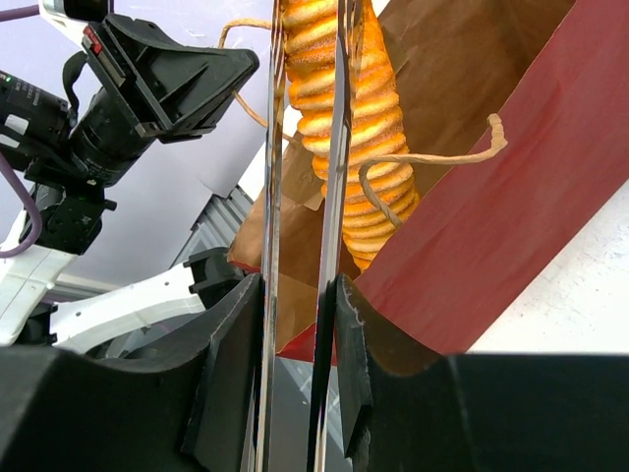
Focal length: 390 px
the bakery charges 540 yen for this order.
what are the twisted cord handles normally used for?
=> they're normally used for carrying a bag by hand.
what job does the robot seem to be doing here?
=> it seems to be using tongs to put a piece of bread into a paper bag, or take it out.
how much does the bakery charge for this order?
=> it charges 540 yen.
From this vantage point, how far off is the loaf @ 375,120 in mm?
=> 190 millimetres
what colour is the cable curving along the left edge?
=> the cable is purple.
